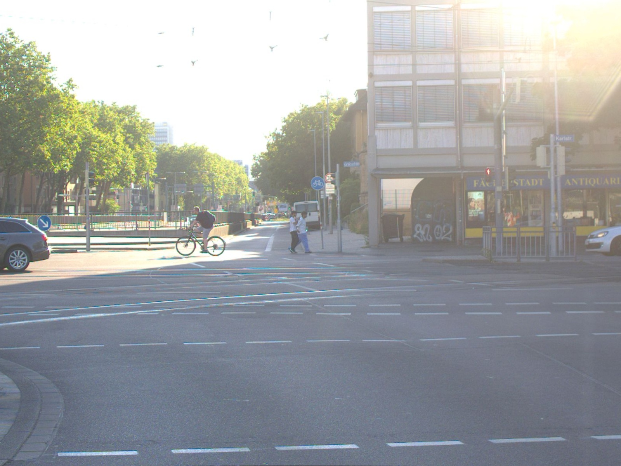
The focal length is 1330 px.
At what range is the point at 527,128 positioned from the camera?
180 ft

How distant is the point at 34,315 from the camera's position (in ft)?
63.3

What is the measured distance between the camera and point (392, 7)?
55.2 meters

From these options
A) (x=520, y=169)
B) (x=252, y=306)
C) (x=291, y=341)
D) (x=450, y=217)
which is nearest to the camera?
(x=291, y=341)

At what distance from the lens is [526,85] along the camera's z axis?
2157 inches

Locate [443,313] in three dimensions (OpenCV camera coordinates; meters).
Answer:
(1.90, 1.15, 19.11)

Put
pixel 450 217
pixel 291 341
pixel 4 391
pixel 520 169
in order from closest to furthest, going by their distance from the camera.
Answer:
1. pixel 4 391
2. pixel 291 341
3. pixel 520 169
4. pixel 450 217

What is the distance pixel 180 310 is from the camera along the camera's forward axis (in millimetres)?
20113

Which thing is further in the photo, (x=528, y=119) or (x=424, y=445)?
(x=528, y=119)

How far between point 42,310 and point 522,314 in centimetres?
717

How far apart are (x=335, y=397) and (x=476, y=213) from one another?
4493cm

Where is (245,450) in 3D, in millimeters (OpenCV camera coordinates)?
(-415, 1386, 8544)

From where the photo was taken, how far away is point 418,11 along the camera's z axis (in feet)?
181

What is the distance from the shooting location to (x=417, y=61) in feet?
181

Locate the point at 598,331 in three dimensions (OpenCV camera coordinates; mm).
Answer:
(3526, 1202, 16363)

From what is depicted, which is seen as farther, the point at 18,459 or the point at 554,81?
the point at 554,81

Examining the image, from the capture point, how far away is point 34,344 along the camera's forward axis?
15.0 m

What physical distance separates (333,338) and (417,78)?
4042 cm

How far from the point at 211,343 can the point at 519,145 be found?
41267mm

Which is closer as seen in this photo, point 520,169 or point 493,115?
point 520,169

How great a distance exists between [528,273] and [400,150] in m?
26.1

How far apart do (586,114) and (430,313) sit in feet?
111

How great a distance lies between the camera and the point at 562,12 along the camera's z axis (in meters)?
54.7
